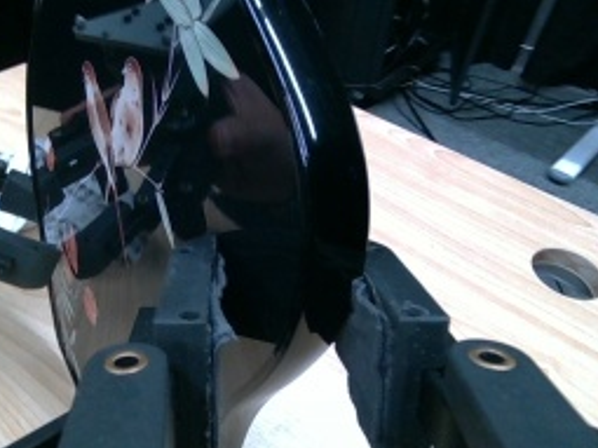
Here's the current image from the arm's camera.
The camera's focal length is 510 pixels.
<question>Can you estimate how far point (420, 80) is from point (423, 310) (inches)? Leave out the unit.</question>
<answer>78.4</answer>
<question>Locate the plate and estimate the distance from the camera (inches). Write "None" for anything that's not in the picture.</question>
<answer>(207, 137), 4.1 inches</answer>
